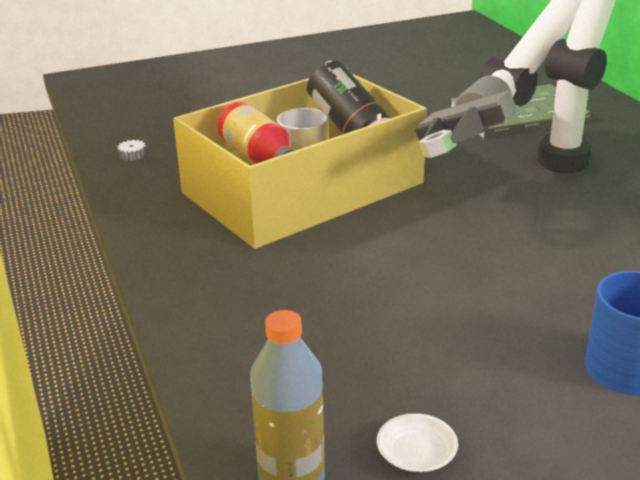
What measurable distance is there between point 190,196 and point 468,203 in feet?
1.324

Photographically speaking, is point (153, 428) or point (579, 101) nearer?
point (579, 101)

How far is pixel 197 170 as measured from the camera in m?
1.270

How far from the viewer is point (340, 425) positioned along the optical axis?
913 mm

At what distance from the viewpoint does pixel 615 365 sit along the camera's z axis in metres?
0.932

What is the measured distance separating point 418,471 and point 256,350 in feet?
0.852

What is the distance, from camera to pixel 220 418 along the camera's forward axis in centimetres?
92.6

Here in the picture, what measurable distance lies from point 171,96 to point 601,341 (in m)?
0.988

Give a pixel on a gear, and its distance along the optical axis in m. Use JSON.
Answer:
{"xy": [132, 150], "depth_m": 1.431}

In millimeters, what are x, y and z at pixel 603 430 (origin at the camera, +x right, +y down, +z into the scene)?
(282, 190, 899)

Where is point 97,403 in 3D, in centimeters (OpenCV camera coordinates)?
(-56.7, 41.7, 230.1)

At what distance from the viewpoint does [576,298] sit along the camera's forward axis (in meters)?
1.091

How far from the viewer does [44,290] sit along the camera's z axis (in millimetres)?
2741

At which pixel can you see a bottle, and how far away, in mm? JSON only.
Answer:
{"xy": [253, 133], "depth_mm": 1230}

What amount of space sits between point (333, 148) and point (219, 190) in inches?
6.54

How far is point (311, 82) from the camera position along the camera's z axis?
1312 mm

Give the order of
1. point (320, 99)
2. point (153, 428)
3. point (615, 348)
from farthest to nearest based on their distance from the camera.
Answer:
point (153, 428)
point (320, 99)
point (615, 348)

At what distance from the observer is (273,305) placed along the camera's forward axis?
1.092 m

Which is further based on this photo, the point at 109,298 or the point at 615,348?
the point at 109,298
